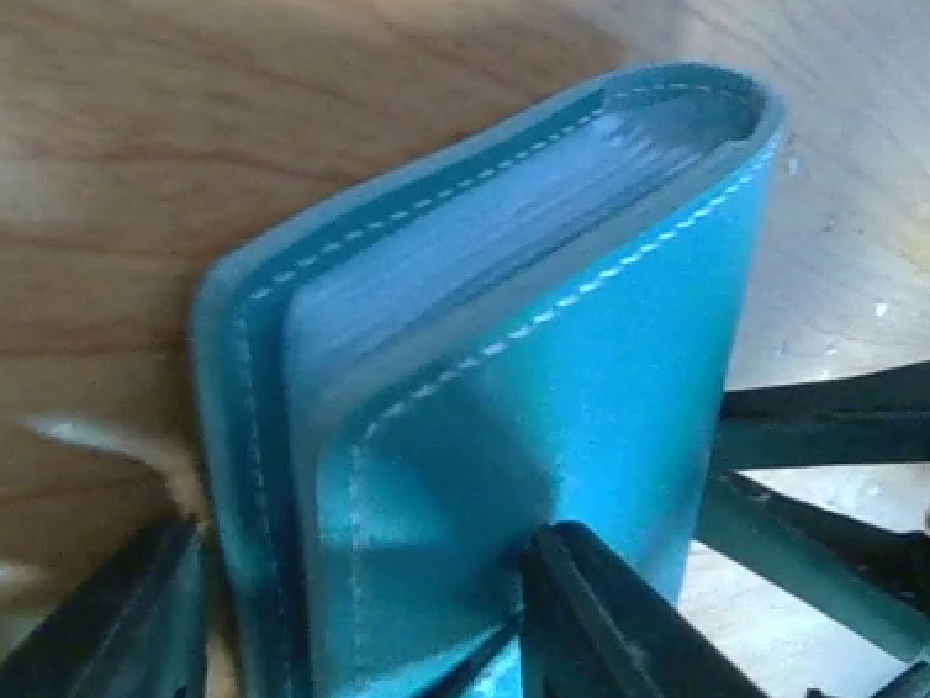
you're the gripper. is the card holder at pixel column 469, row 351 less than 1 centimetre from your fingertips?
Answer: no
